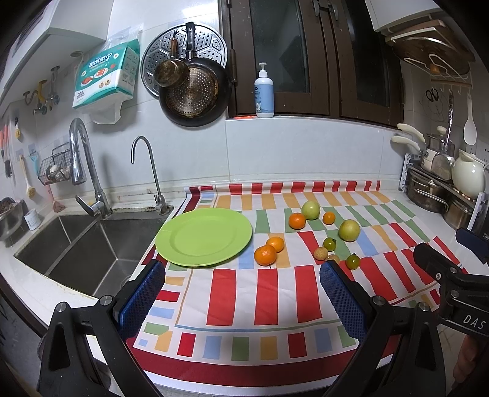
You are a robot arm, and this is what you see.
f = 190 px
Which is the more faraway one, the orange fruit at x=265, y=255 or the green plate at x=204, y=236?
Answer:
the green plate
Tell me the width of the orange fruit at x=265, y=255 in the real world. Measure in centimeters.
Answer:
~4.1cm
